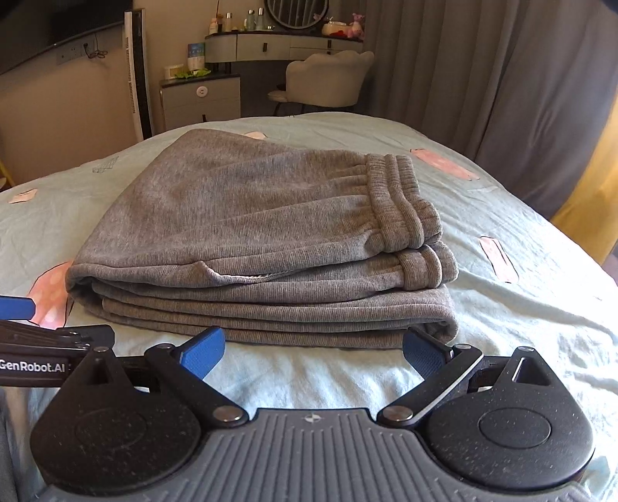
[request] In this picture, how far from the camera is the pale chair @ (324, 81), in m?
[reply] Looks like 1.19 metres.
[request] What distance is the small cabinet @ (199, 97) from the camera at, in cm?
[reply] Close to 115 centimetres.
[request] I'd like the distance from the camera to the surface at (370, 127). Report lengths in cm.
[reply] Roughly 60 centimetres from the viewpoint.
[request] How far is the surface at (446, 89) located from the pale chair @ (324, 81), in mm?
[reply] About 586 millimetres.
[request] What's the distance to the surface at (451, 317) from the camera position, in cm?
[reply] Roughly 18 centimetres from the viewpoint.
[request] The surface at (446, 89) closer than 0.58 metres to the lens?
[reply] nope
